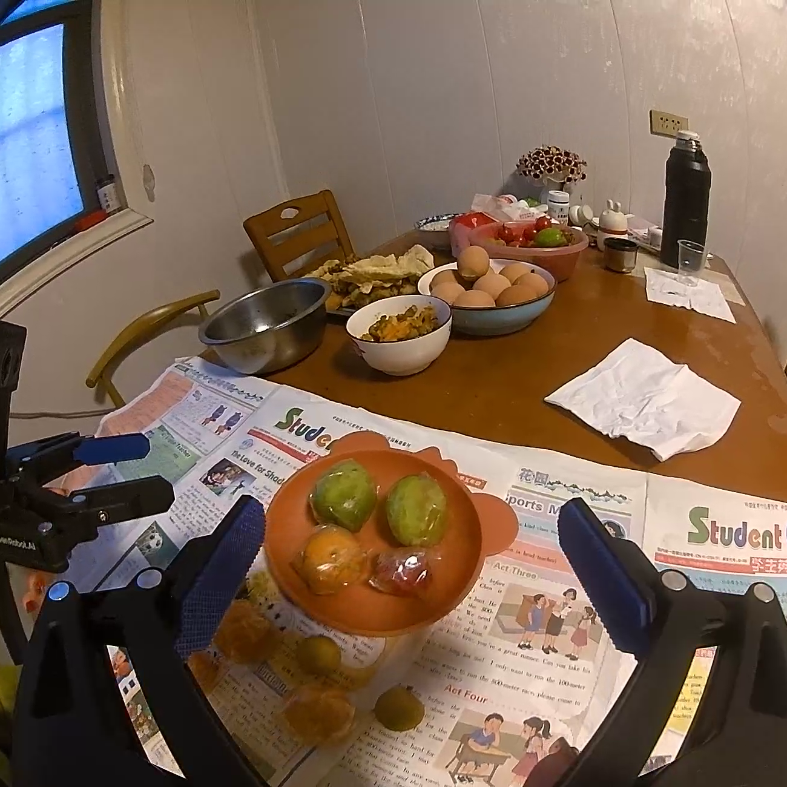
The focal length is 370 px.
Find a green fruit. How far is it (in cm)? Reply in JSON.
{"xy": [342, 496], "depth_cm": 23.4}
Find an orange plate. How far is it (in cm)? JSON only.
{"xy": [484, 523], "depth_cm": 21.7}
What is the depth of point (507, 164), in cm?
92.1
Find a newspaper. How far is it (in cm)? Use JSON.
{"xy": [521, 671], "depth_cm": 16.0}
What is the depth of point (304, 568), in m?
0.201
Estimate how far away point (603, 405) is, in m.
0.316
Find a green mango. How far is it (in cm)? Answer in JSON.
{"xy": [551, 236], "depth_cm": 52.4}
